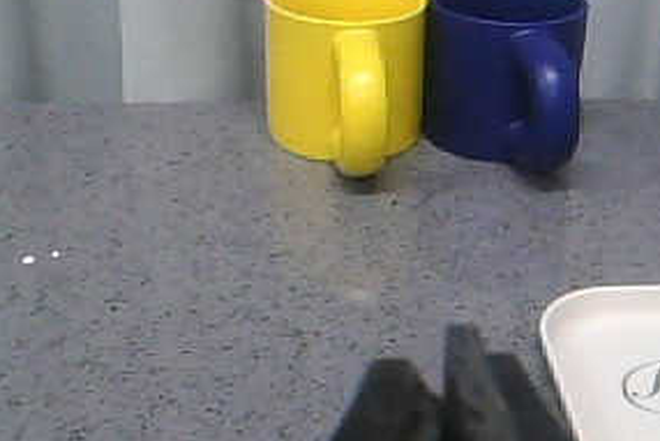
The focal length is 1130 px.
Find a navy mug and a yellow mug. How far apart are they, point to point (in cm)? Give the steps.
Navy mug: pixel (506, 35), depth ≈ 58.0 cm
Yellow mug: pixel (347, 31), depth ≈ 57.5 cm
Offset across the image ≈ 8.1 cm
Depth offset = 58.0 - 57.5 = 0.5 cm
Total distance = √(offset across the image² + depth offset²) = √(8.1² + 0.5²) = 8.1 cm
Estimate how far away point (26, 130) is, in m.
0.635
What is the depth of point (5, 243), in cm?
52.2
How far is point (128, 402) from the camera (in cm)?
42.2
